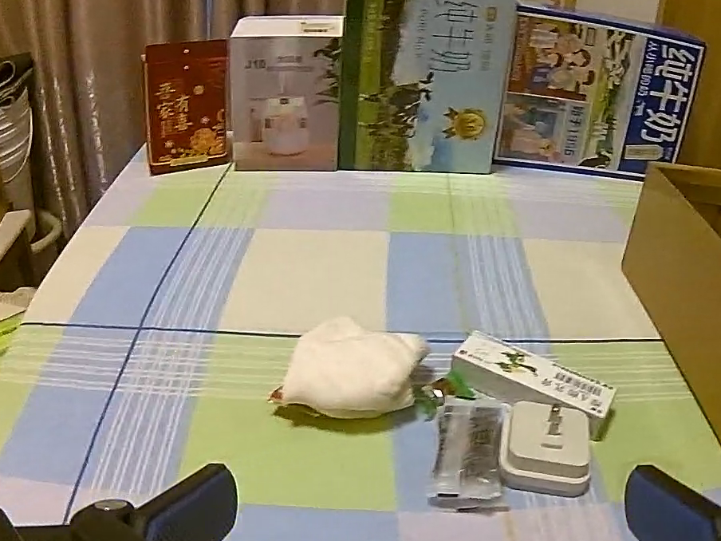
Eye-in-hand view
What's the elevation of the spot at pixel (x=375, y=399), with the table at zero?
30 millimeters.
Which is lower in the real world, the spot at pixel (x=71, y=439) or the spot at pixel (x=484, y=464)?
The spot at pixel (x=71, y=439).
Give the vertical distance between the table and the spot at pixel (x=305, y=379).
36 millimeters.
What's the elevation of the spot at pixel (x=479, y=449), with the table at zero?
23 millimeters.
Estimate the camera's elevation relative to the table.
324 millimeters.
